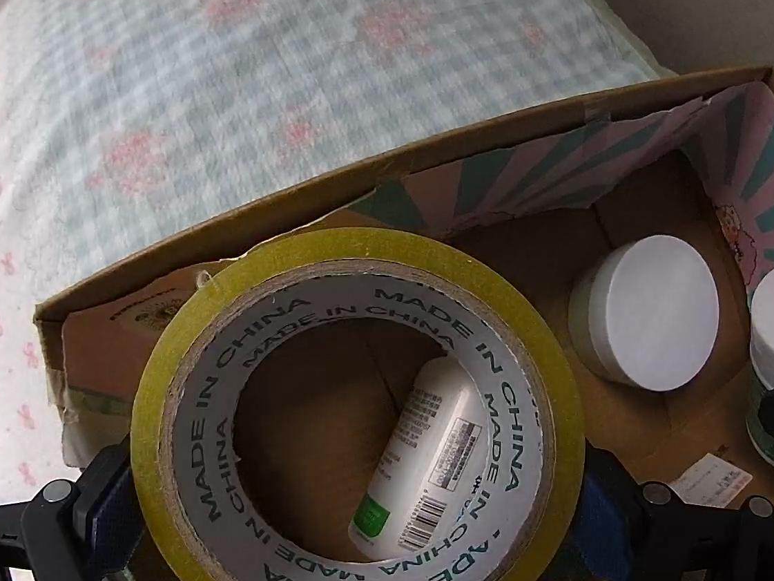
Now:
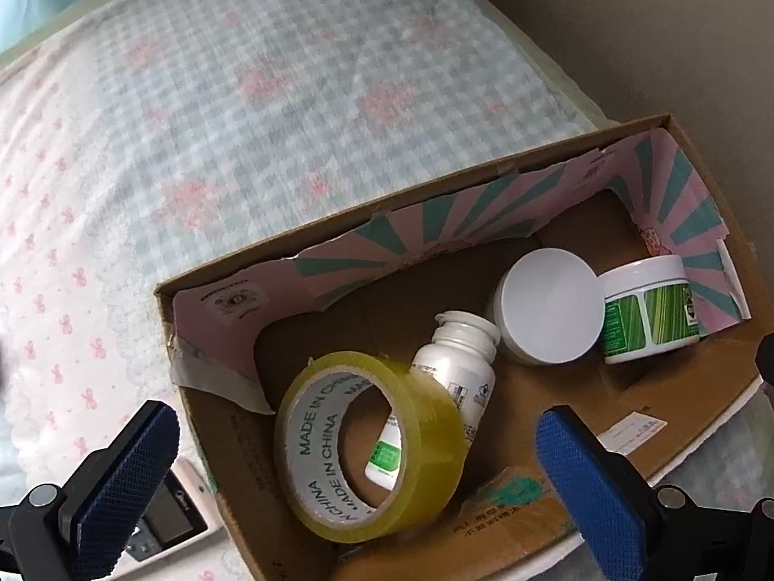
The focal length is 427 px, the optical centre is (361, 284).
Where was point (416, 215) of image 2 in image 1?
[451, 178]
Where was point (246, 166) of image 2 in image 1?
[202, 107]
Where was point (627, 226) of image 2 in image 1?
[698, 198]
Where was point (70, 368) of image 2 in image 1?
[4, 378]
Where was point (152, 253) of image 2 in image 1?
[86, 230]
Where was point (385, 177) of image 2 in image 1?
[392, 118]
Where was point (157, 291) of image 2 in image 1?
[38, 318]
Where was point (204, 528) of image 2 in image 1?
hidden
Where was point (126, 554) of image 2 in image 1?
out of view
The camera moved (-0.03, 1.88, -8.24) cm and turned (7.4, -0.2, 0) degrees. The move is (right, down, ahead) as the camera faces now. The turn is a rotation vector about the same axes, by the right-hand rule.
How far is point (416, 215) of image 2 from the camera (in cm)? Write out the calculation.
Same point in image 1: (451, 178)
Lens distortion: small
With the camera's turn undone = (451, 178) rotated by (-7.4, 0.2, 0) degrees = (450, 235)
Shift in x = 450 - 416 = 34 px
Pixels from centre = 450 - 361 = 89 px
Depth = (focal length · move right - pixels from centre · move ahead) / shift = (427 · (-0.03) - 89 · (-8.24)) / 34 = (-12.81 - (-733.36)) / 34 = 720.55 / 34 = 21.2 cm
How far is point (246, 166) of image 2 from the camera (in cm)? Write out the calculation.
Same point in image 1: (202, 107)
Lens distortion: too large to triangulate
Depth ≈ 30.4 cm
